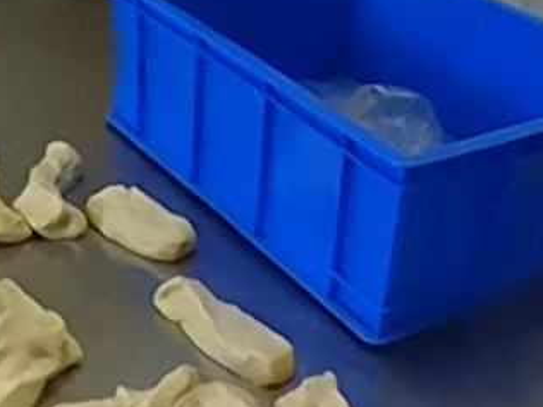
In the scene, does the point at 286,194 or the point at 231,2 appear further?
the point at 231,2

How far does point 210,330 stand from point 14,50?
1908mm

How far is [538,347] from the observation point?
2.699 feet

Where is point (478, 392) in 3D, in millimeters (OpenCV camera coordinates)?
(160, 146, 764)

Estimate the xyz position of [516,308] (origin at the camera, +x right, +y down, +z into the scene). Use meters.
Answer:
(0.212, 0.091, 0.856)

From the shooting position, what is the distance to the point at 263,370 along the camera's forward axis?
765 mm

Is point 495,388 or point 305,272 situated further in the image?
point 305,272

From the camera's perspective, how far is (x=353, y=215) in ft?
2.63

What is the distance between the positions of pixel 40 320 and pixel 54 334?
0.01 metres

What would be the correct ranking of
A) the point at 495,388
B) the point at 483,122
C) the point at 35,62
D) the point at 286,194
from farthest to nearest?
1. the point at 35,62
2. the point at 483,122
3. the point at 286,194
4. the point at 495,388

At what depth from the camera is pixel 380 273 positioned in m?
0.80

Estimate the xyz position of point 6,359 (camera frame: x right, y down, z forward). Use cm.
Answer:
(-19.0, 11.2, 73.4)

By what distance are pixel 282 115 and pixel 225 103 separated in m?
0.10

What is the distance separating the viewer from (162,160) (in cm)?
104.5

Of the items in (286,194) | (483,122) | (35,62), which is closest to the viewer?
(286,194)

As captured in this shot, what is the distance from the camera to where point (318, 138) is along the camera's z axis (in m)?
0.81

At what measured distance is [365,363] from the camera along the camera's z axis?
0.81 meters

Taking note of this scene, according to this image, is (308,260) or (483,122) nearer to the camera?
(308,260)

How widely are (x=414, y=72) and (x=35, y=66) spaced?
65.61 inches

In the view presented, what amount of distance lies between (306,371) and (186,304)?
11.4cm

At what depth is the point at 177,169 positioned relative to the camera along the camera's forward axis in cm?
101.6

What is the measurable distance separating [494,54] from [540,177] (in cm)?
26.4

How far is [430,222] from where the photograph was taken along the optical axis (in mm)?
770
